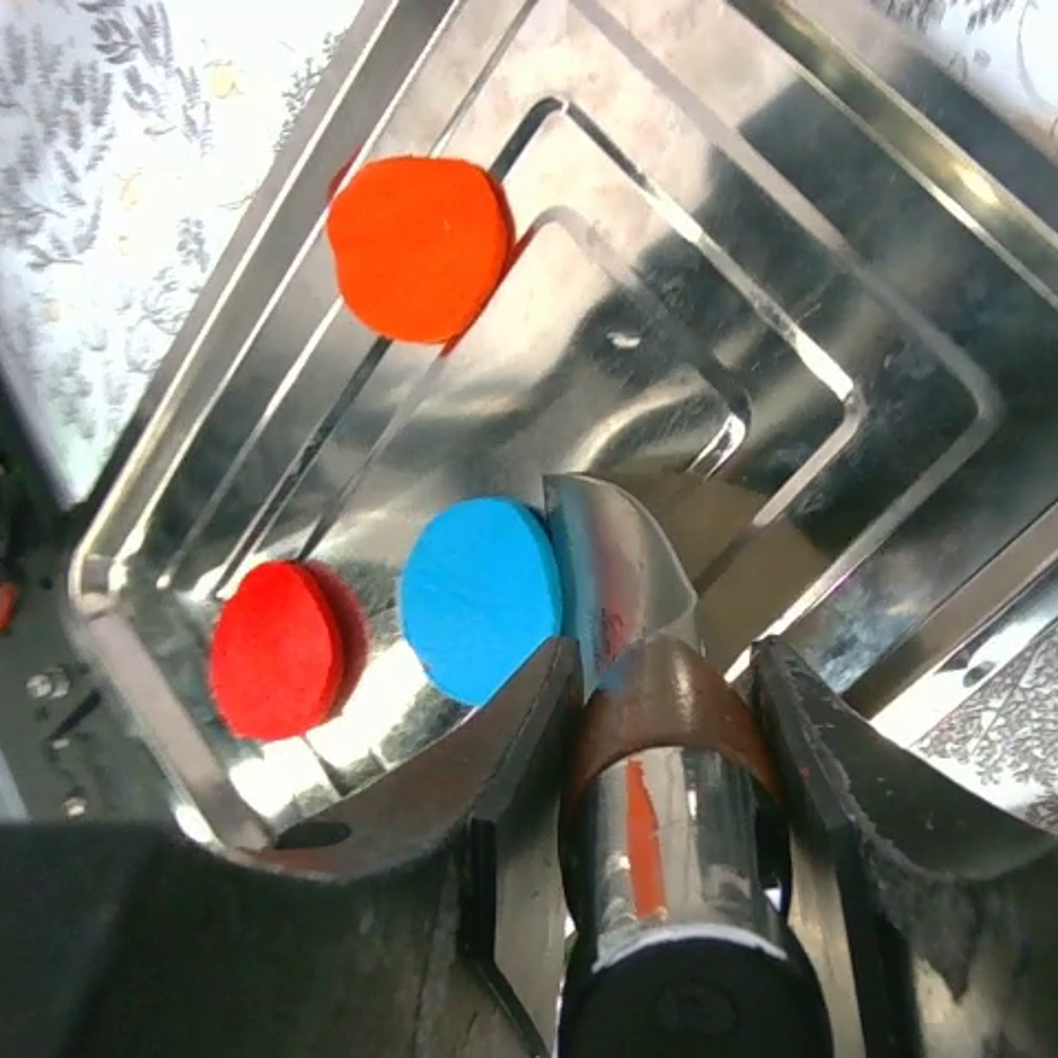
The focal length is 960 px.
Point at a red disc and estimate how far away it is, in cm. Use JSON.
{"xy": [289, 627], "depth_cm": 32.0}
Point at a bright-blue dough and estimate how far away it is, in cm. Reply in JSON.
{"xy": [479, 583], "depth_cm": 28.5}
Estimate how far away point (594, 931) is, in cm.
8.0
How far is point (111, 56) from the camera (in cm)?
35.6
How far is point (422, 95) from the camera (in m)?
0.29
